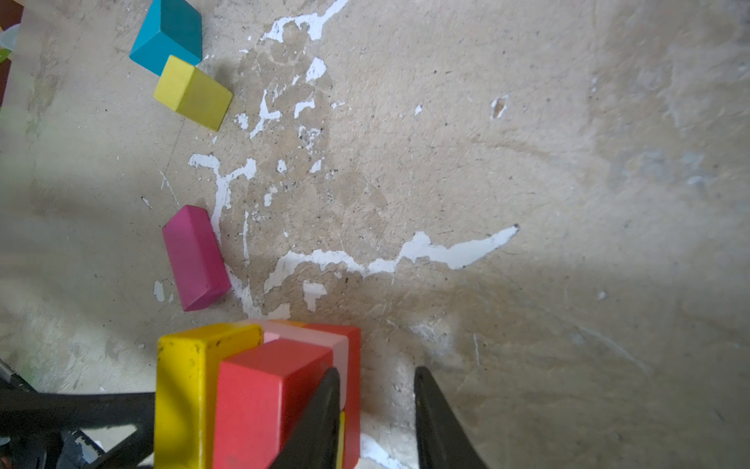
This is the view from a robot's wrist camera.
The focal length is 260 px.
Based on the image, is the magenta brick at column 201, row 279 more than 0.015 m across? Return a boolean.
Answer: true
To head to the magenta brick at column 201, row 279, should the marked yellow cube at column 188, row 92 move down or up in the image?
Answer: down
